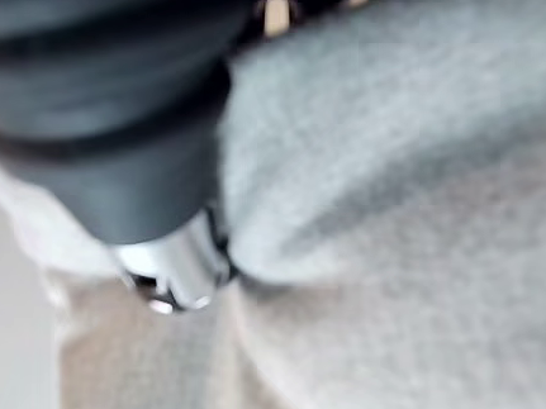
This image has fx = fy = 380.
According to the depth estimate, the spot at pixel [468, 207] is 69 mm from the camera.
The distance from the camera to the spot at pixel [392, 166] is 71 mm.
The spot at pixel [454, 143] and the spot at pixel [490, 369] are 38 mm apart.
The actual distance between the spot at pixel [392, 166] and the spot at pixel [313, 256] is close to 23 mm.
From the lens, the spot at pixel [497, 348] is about 66 mm away.
